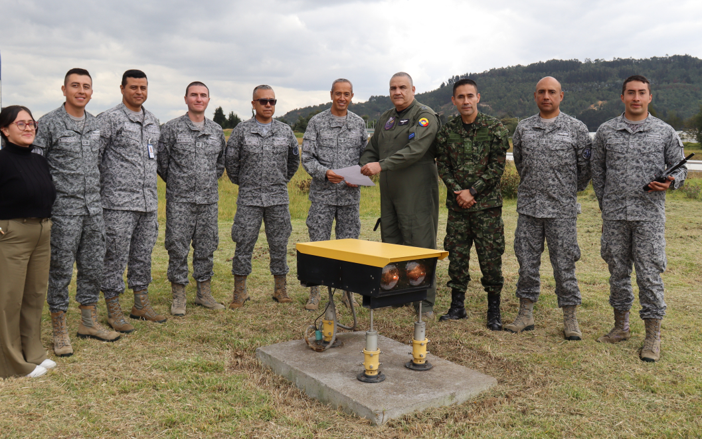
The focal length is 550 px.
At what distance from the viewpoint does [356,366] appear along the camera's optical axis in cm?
358

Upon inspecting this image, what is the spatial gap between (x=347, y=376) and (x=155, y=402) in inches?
43.7

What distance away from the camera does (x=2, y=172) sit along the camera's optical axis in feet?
11.1

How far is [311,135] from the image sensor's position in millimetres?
5286

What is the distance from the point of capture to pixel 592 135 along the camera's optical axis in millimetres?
4573

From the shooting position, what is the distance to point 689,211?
449 inches

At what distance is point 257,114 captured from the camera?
5256mm

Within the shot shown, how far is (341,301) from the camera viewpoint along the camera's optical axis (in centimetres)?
558

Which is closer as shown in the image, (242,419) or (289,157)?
(242,419)

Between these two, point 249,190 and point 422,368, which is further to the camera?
point 249,190

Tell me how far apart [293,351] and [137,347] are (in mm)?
1206

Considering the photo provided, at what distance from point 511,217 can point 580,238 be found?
2.34 m

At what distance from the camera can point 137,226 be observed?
4604mm

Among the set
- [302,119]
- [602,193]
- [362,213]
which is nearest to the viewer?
[602,193]

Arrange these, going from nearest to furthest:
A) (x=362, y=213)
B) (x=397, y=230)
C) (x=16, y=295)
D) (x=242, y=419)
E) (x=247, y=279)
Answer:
(x=242, y=419) < (x=16, y=295) < (x=397, y=230) < (x=247, y=279) < (x=362, y=213)

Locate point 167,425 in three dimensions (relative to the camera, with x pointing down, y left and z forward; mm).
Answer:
(1069, 954, 2908)

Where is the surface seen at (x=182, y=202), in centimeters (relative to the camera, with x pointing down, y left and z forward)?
(-15, 150, 493)

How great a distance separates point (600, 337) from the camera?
429 centimetres

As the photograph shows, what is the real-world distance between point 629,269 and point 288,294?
325cm

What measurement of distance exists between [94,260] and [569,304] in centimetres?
366

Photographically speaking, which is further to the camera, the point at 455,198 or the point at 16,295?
the point at 455,198

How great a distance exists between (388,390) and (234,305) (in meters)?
2.48

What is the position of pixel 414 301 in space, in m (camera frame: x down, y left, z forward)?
(0.51, -0.39, 3.43)
